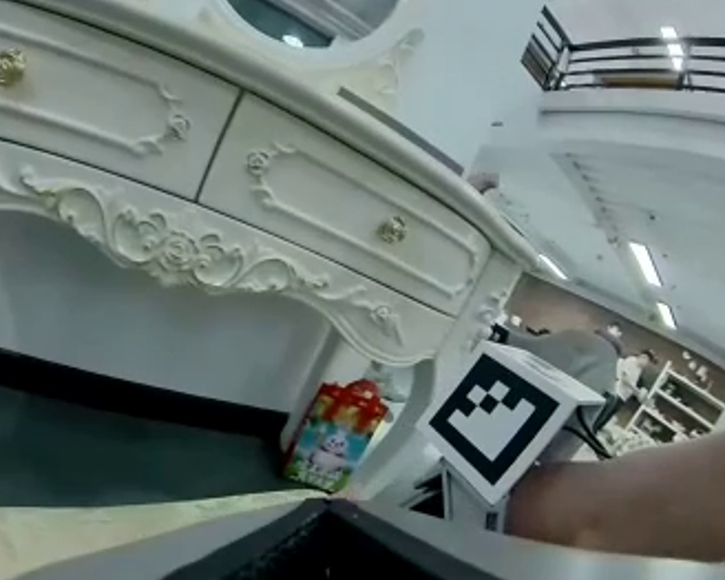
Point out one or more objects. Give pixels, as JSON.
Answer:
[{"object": "seat", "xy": [1, 550]}]

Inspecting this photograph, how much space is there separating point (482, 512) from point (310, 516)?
9.9 cm

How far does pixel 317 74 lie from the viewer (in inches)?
25.68

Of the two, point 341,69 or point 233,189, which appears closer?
point 233,189

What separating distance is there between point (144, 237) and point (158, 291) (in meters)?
0.472

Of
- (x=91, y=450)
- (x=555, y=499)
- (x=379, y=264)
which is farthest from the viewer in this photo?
(x=91, y=450)

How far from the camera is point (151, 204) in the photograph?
0.281 meters

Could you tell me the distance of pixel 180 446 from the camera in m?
0.713

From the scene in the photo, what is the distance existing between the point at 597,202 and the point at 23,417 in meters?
4.973

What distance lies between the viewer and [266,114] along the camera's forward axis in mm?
306

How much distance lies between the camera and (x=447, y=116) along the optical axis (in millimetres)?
831

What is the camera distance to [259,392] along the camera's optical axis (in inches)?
34.67

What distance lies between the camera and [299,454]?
78.6cm

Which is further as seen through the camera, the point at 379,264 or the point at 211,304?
the point at 211,304

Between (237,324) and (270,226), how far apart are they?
519 millimetres

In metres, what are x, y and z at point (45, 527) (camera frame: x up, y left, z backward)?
(-0.132, 0.180, -0.110)

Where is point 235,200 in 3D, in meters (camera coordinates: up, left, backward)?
(0.093, 0.126, -0.321)

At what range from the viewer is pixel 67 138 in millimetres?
222
